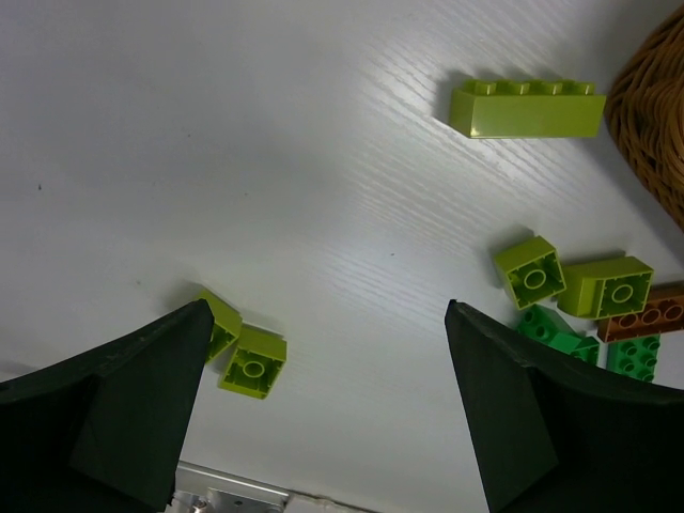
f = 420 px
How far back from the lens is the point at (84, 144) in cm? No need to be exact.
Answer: 21
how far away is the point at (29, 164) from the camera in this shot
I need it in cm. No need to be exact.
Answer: 21
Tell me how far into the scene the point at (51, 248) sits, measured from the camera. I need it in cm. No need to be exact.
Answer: 23
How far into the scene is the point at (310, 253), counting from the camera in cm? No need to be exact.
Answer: 25
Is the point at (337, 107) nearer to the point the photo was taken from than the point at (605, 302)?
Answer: Yes
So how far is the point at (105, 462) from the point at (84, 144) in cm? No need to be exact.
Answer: 18
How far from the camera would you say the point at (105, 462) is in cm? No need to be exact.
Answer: 8
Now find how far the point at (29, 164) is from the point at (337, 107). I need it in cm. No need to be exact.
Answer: 16
